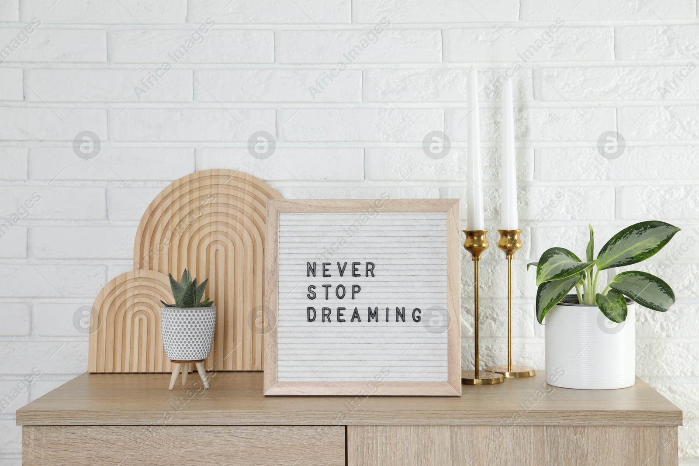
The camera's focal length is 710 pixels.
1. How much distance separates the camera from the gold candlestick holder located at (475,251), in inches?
Approx. 40.4 in.
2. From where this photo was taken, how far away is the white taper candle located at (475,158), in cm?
Approx. 103.2 cm.
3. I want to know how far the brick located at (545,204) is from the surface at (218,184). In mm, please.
Approx. 509 mm.
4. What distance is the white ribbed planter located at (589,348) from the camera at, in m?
Approx. 0.956 m.
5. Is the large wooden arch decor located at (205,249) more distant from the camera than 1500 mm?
No.
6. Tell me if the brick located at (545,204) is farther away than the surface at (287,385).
Yes.
